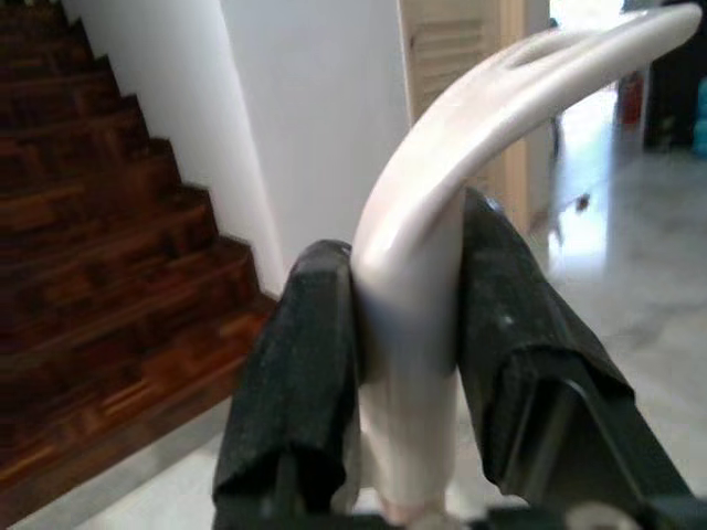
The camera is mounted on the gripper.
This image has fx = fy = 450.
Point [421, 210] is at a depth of 65mm.
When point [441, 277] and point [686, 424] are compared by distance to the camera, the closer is point [441, 277].
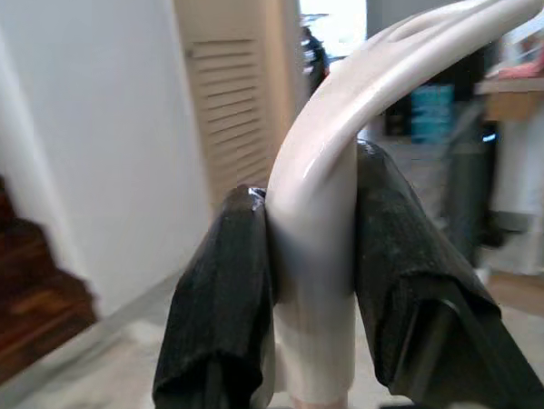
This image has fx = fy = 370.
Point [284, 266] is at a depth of 80mm.
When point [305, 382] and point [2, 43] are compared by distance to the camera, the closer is point [305, 382].
